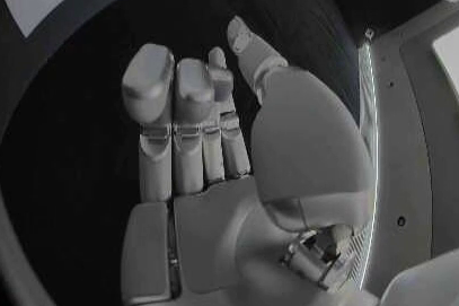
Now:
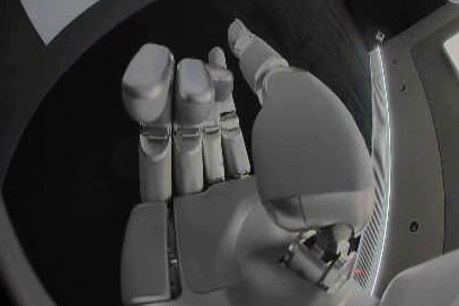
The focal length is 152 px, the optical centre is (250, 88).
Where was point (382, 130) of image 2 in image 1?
[370, 126]
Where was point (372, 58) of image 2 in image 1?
[361, 54]
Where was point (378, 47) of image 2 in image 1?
[367, 45]
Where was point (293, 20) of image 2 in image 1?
[281, 14]
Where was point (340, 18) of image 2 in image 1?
[329, 13]
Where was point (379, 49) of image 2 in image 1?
[368, 46]
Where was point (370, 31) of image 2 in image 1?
[359, 27]
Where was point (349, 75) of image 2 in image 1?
[336, 69]
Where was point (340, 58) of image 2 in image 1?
[328, 52]
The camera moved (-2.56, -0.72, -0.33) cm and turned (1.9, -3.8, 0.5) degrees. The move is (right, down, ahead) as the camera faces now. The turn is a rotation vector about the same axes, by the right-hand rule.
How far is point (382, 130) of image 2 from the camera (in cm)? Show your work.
In image 1: (370, 126)
Lens distortion: too large to triangulate
Depth ≈ 132.6 cm
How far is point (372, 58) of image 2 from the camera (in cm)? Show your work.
In image 1: (361, 54)
Lens distortion: too large to triangulate
Depth ≈ 212.4 cm
